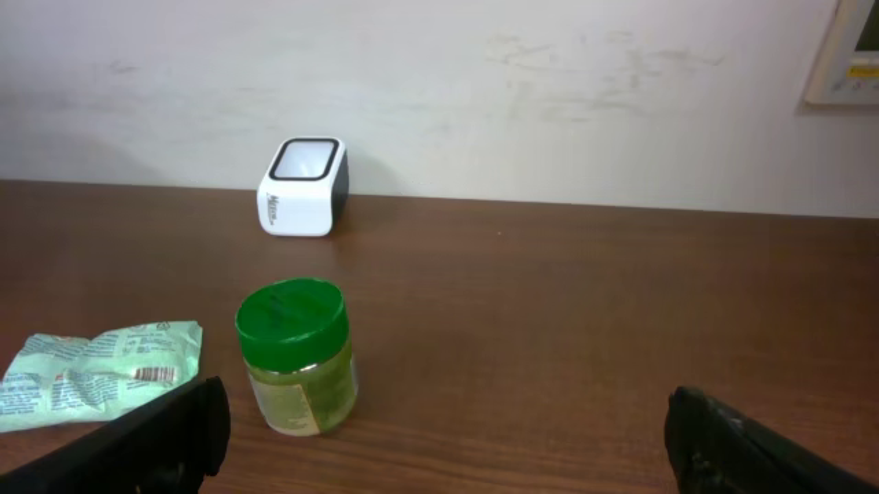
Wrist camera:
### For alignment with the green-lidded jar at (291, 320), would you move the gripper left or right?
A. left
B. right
A

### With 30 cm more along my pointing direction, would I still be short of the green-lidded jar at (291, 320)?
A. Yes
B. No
B

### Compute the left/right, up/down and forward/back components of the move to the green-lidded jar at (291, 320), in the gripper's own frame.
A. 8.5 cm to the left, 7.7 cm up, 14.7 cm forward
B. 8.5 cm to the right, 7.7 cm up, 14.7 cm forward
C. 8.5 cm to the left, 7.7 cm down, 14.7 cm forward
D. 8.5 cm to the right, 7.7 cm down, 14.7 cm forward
C

